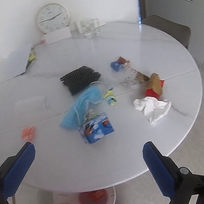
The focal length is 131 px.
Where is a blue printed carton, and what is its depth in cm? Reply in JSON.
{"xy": [96, 128], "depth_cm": 29.9}
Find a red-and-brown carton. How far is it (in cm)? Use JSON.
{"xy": [154, 87], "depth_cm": 33.7}
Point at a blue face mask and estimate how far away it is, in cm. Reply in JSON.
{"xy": [82, 106], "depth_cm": 36.0}
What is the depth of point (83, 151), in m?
0.317
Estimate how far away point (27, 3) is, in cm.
66.1
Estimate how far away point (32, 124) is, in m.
0.407
